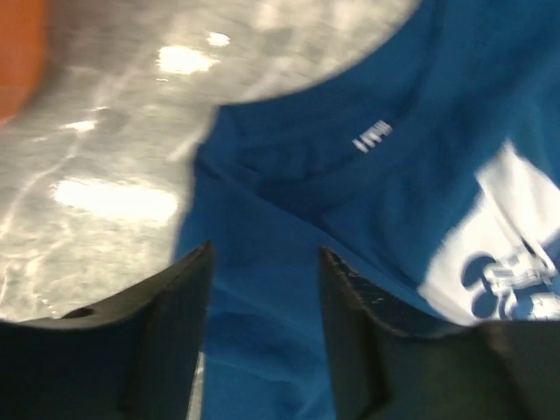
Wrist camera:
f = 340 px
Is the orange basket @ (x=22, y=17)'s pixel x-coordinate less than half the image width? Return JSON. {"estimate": "yes"}
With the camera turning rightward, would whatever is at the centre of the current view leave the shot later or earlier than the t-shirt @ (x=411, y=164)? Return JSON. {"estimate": "earlier"}
